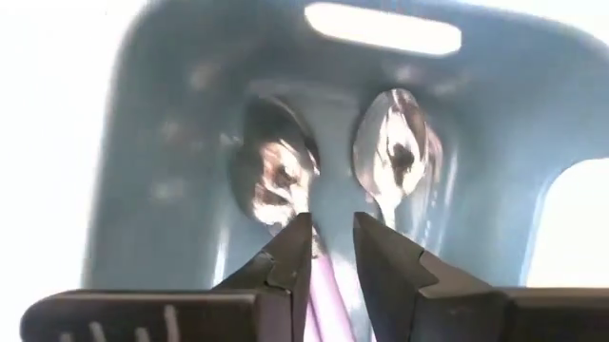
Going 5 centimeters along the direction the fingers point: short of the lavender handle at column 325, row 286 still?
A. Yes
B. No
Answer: B
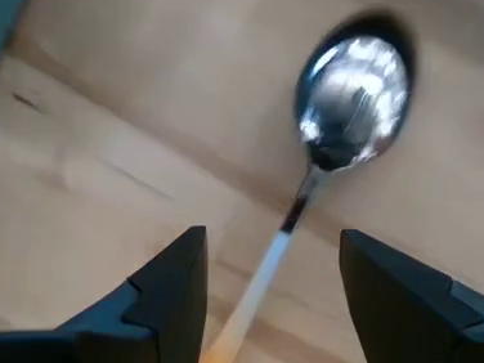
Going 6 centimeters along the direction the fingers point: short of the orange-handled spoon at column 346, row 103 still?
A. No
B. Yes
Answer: A
